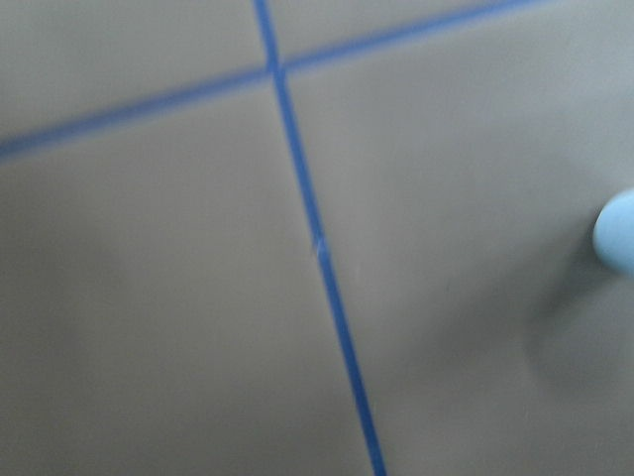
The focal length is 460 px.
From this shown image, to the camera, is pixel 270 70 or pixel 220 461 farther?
pixel 220 461

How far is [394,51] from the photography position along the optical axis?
0.338 meters

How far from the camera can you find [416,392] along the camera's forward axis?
1.172 ft

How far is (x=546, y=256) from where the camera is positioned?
0.348 m

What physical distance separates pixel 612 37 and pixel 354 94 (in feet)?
0.635

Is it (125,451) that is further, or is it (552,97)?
(125,451)

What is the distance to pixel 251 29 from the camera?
0.337m

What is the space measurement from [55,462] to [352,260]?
285 millimetres

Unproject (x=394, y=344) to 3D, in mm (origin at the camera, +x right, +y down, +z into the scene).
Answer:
(59, 80, 355)

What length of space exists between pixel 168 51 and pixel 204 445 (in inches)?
11.90

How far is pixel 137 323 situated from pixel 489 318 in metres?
0.271

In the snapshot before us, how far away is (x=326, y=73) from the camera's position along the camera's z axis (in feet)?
1.114

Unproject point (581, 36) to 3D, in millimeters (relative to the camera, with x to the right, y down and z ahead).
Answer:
(193, -149, 335)

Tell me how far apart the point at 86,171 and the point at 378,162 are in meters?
0.220

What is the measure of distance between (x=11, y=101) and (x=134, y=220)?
0.417ft

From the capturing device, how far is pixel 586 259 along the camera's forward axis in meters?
0.348

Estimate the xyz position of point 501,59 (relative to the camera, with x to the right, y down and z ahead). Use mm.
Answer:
(135, -132, 337)

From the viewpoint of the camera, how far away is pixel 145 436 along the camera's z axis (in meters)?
0.362

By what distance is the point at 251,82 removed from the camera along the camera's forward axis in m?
0.341

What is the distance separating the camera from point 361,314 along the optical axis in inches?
13.91
